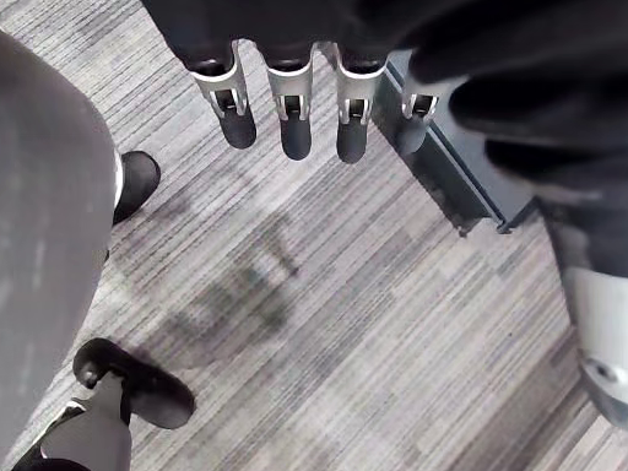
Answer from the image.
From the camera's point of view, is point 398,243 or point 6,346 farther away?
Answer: point 398,243
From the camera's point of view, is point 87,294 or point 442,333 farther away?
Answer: point 442,333
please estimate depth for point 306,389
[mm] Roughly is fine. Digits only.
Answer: 614
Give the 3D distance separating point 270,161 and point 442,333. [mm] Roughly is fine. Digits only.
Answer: 426
